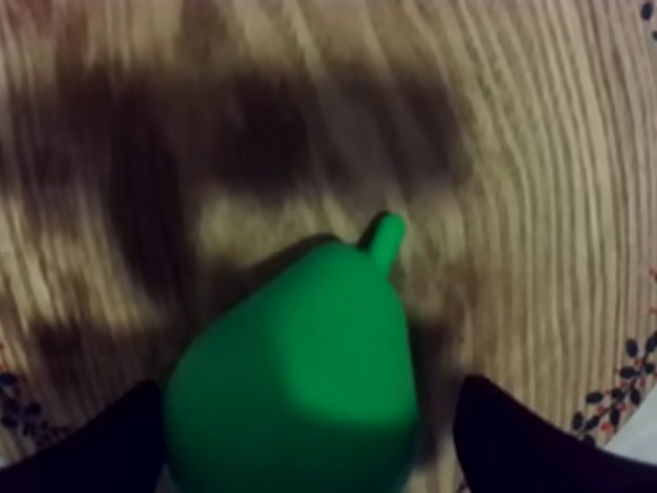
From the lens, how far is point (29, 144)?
143 mm

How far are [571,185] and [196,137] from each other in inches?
4.93

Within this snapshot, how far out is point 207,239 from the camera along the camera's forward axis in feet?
0.512

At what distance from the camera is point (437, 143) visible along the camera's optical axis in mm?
154

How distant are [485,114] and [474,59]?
18 mm

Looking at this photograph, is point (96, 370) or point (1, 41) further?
point (96, 370)

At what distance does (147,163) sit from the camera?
5.86 inches

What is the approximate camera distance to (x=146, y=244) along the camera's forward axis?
0.155m

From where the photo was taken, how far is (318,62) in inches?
5.75

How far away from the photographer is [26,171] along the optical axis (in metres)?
0.145

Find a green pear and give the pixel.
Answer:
[299,382]

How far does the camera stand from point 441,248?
162 mm

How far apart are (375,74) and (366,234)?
50 millimetres

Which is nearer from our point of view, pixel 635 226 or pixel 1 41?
pixel 1 41

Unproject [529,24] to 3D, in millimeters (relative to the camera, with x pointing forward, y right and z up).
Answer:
(147, 67, 73)

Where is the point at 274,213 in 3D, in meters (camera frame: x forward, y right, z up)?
(0.156, -0.017, 0.010)

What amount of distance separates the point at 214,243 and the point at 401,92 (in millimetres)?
75

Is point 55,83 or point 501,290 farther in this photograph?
point 501,290
